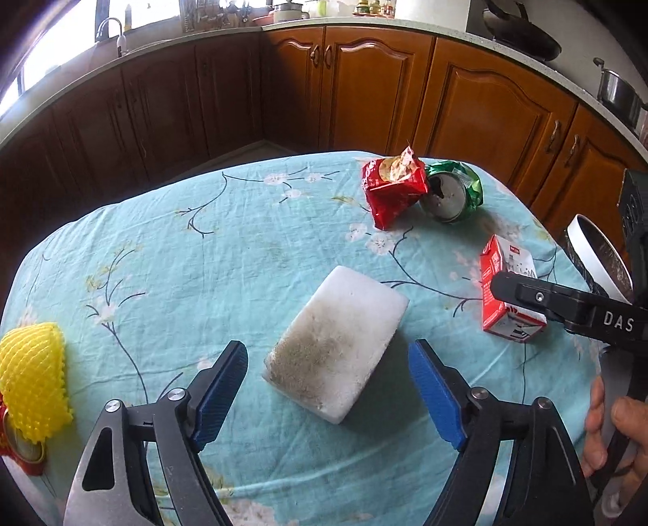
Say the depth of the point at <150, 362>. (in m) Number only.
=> 0.141
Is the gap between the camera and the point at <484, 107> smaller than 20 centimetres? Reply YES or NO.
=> NO
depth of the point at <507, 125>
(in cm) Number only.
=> 48.8
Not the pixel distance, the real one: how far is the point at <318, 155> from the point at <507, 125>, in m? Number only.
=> 0.625
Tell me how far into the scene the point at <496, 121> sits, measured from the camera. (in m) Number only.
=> 0.507
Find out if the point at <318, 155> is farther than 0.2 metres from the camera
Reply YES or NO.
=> YES
